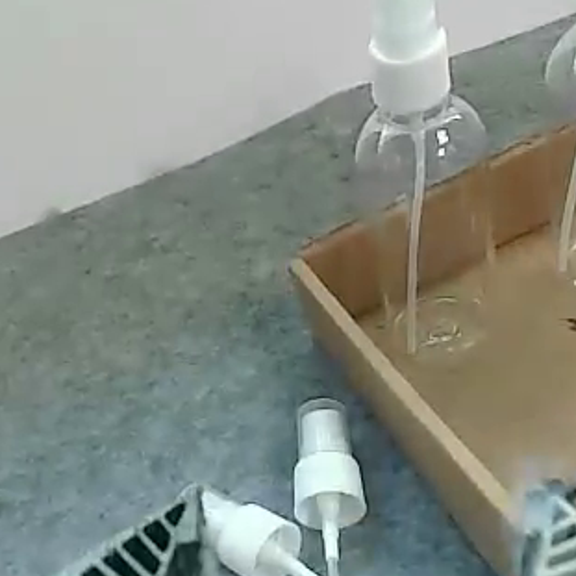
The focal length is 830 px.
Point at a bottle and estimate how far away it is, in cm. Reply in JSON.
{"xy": [421, 137], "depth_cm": 25.2}
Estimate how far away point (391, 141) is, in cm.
25.5
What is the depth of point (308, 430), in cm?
28.5
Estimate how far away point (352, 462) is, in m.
0.275
